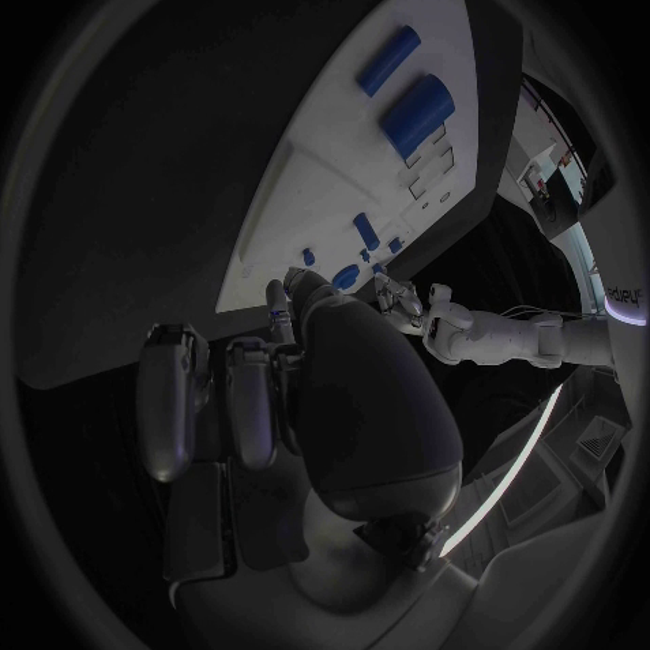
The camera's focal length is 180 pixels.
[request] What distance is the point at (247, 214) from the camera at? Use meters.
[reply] approx. 0.152 m
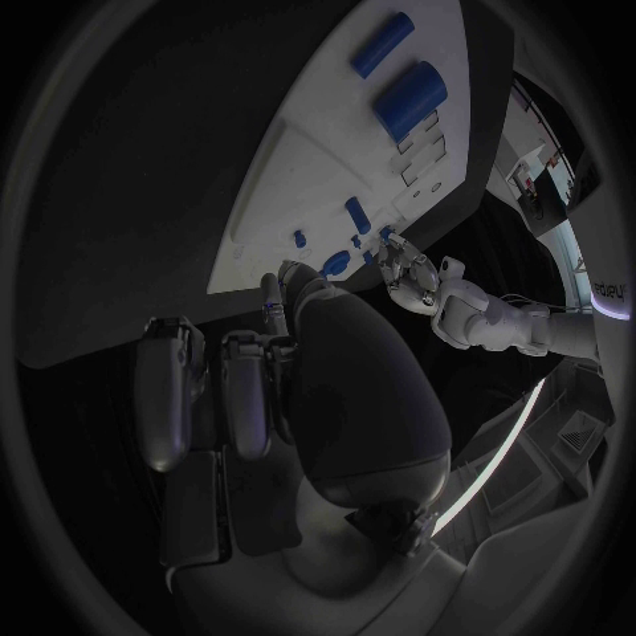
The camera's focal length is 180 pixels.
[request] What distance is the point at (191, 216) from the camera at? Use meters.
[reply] approx. 0.139 m
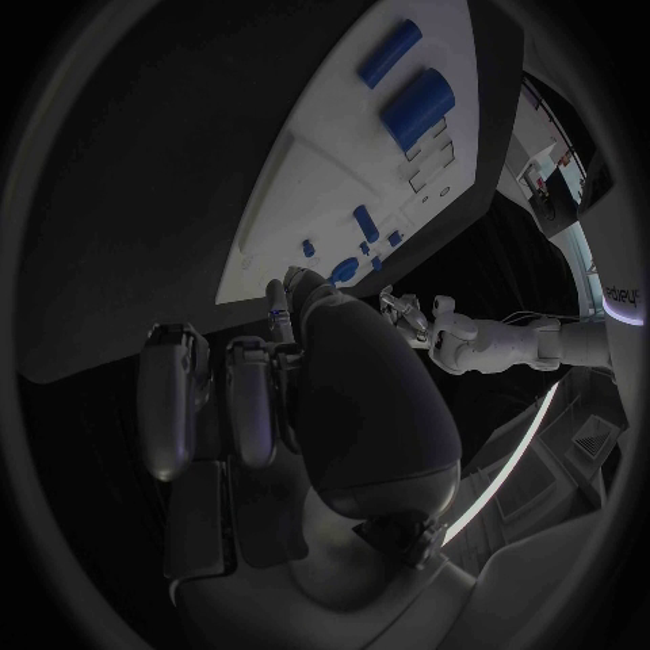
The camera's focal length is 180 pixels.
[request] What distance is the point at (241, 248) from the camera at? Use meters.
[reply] approx. 0.170 m
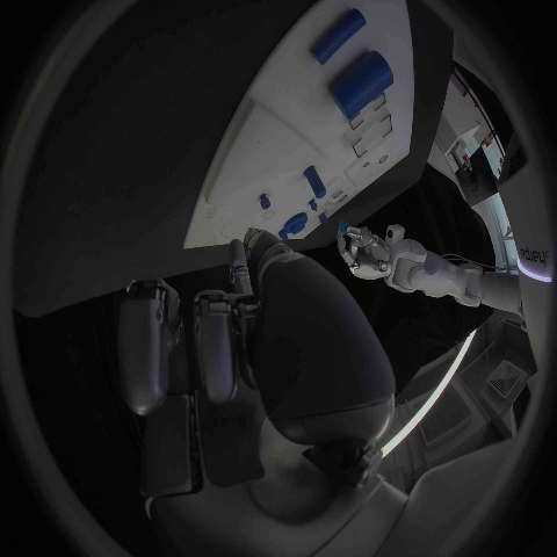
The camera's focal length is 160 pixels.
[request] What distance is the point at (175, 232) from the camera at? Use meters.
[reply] approx. 0.211 m
